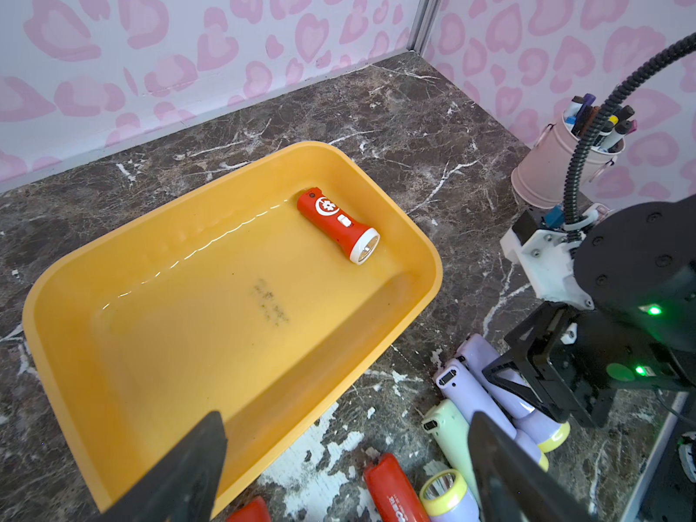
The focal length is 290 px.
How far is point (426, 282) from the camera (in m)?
0.334
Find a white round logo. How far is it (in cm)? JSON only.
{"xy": [327, 209], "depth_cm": 37.9}
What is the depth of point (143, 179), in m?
0.403
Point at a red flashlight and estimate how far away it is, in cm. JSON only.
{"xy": [356, 236], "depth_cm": 35.5}
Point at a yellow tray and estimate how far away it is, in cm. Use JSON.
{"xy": [214, 309], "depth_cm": 33.3}
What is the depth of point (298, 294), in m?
0.356
